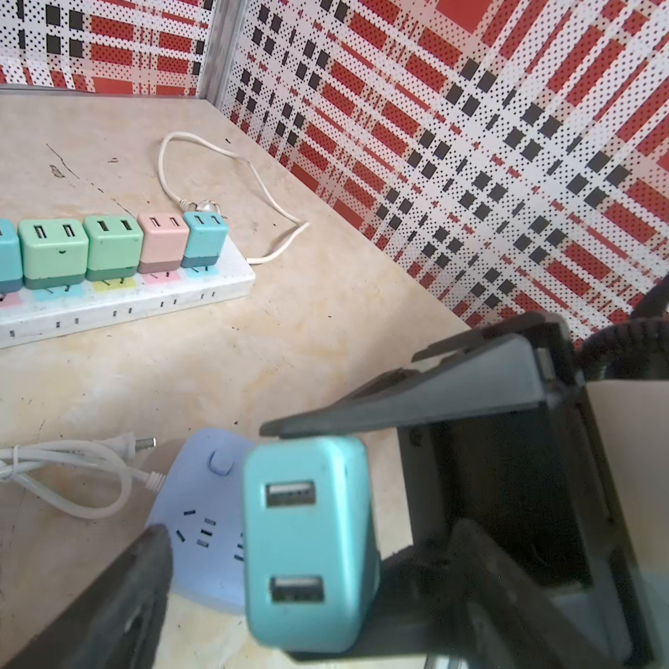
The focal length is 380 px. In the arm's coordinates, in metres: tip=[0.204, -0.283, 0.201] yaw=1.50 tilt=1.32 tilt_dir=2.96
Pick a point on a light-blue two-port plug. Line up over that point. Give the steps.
Light-blue two-port plug: at (308, 544)
Going straight down, the gripper lands at: (308, 548)
Error right in the picture ≈ -0.006 m
Error up in the picture ≈ -0.003 m
Picture right, in the arm's axes = (cos(yaw), sin(yaw)) = (cos(1.50), sin(1.50)) = (0.071, 0.997)
Picture up, in the arm's axes = (-sin(yaw), cos(yaw)) = (-0.997, 0.071)
Move = error right × picture right + error up × picture up = -0.006 × (0.071, 0.997) + (-0.003) × (-0.997, 0.071) = (0.003, -0.006) m
New position = tip + move = (0.204, -0.283) + (0.003, -0.006) = (0.207, -0.289) m
Distance to move = √(0.003² + (-0.006)²) = 0.007 m
Lined up to begin with (within 0.02 m)? 0.007 < 0.02, so yes
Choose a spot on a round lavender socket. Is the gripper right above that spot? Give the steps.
Round lavender socket: at (197, 521)
Going straight down, the gripper lands at: (308, 548)
Error right in the picture ≈ -0.006 m
Error up in the picture ≈ 0.066 m
Picture right, in the arm's axes = (cos(yaw), sin(yaw)) = (cos(1.50), sin(1.50)) = (0.071, 0.997)
Picture up, in the arm's axes = (-sin(yaw), cos(yaw)) = (-0.997, 0.071)
Move = error right × picture right + error up × picture up = -0.006 × (0.071, 0.997) + 0.066 × (-0.997, 0.071) = (-0.066, -0.001) m
New position = tip + move = (0.204, -0.283) + (-0.066, -0.001) = (0.138, -0.284) m
Distance to move = √((-0.066)² + (-0.001)²) = 0.066 m
Lined up (within 0.02 m)? 0.066 ≥ 0.02, so no
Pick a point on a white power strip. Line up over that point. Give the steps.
White power strip: at (28, 324)
Going straight down, the gripper lands at: (308, 548)
Error right in the picture ≈ -0.153 m
Error up in the picture ≈ 0.173 m
Picture right, in the arm's axes = (cos(yaw), sin(yaw)) = (cos(1.50), sin(1.50)) = (0.071, 0.997)
Picture up, in the arm's axes = (-sin(yaw), cos(yaw)) = (-0.997, 0.071)
Move = error right × picture right + error up × picture up = -0.153 × (0.071, 0.997) + 0.173 × (-0.997, 0.071) = (-0.183, -0.140) m
New position = tip + move = (0.204, -0.283) + (-0.183, -0.140) = (0.021, -0.423) m
Distance to move = √((-0.183)² + (-0.140)²) = 0.230 m
Lined up to begin with (within 0.02 m)? 0.230 ≥ 0.02, so no
